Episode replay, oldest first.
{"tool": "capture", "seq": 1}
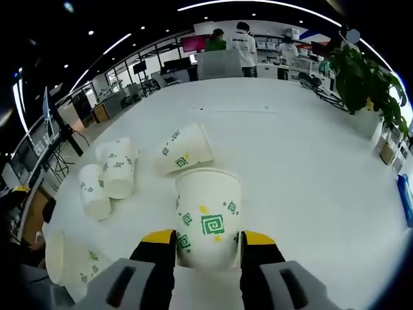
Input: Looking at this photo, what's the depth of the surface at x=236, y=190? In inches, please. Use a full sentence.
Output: The image puts the surface at x=236, y=190 at a depth of 4.4 in.
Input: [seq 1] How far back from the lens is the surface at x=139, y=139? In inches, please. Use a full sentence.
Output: From the lens, the surface at x=139, y=139 is about 13.6 in away.
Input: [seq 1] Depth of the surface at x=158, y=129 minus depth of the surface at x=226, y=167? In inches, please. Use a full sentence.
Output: The front-to-back separation from the surface at x=226, y=167 back to the surface at x=158, y=129 is 5.9 in.
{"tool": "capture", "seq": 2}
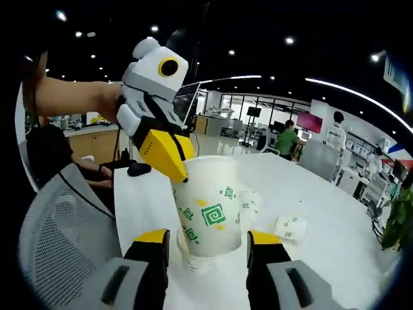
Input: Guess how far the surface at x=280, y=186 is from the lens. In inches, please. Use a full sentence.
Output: Along the camera's viewing axis, the surface at x=280, y=186 is 21.9 in out.
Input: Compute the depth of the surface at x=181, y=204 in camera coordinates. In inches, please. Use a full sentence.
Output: The surface at x=181, y=204 has a depth from the camera of 4.3 in.
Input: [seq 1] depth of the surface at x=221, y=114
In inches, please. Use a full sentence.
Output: Measured from the camera, the surface at x=221, y=114 is 14.1 in away.
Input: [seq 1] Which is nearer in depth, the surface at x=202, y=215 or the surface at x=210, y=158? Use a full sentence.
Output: Of the surface at x=202, y=215 and the surface at x=210, y=158, the one in front from the camera's view is the surface at x=202, y=215.
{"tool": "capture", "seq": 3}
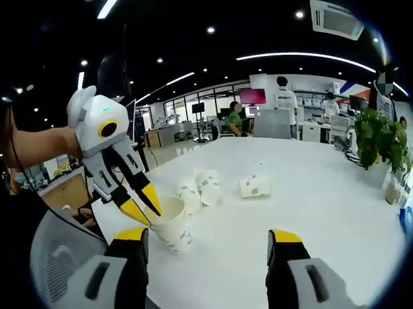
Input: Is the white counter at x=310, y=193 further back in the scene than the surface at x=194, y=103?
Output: No.
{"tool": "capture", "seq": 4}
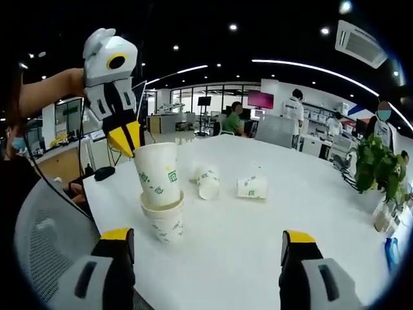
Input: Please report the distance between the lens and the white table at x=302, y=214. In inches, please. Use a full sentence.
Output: The white table at x=302, y=214 is at a depth of 11.6 in.
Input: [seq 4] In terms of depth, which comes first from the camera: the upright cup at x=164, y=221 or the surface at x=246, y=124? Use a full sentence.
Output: Comparing the upright cup at x=164, y=221 and the surface at x=246, y=124, the smaller distance from the camera belongs to the upright cup at x=164, y=221.
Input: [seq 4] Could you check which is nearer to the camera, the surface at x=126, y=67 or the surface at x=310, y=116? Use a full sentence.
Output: Between the surface at x=126, y=67 and the surface at x=310, y=116, the one more in the foreground is the surface at x=126, y=67.
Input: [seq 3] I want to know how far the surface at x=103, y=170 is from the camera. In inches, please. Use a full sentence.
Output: The surface at x=103, y=170 lies at roughly 5.7 in from the camera.
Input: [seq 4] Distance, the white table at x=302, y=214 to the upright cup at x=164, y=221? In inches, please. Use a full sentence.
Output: distance from the white table at x=302, y=214 to the upright cup at x=164, y=221 is roughly 13.9 in
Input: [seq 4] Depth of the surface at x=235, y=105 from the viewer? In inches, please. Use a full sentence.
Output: Measured from the camera, the surface at x=235, y=105 is 95.3 in away.
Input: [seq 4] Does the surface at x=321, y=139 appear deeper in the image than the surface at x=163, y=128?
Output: No.
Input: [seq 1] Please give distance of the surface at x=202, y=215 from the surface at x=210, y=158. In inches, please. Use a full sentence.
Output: The straight-line distance between the surface at x=202, y=215 and the surface at x=210, y=158 is 4.7 in.
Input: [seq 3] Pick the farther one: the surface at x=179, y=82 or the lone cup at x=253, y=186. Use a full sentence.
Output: In terms of distance to the camera, between the surface at x=179, y=82 and the lone cup at x=253, y=186 the larger belongs to the surface at x=179, y=82.
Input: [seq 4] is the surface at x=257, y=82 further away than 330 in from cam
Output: No.
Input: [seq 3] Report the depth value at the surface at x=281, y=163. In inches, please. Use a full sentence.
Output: The z-distance from the camera to the surface at x=281, y=163 is 21.7 in.
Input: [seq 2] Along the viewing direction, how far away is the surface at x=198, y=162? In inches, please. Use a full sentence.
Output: Looking through the camera, the surface at x=198, y=162 is about 4.1 in away.
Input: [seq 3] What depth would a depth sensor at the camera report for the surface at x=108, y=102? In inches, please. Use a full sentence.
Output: The surface at x=108, y=102 is at a depth of 4.7 in.
